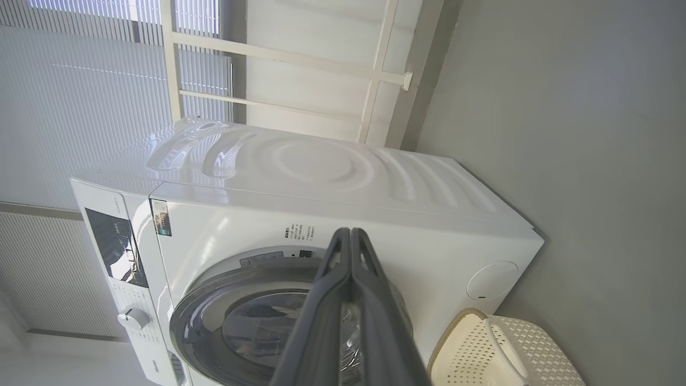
| distance from camera to the surface at (146, 240) (m) | 0.42 |
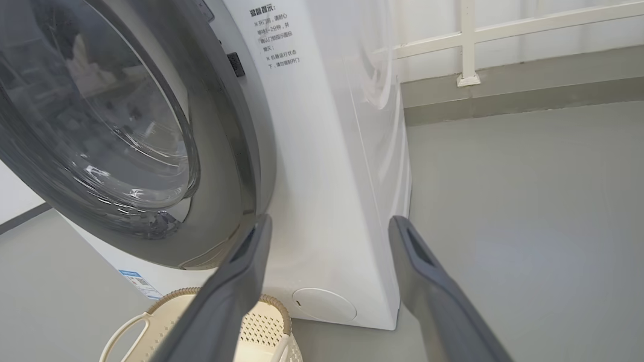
| distance from camera to the surface at (29, 178) (m) | 0.41 |
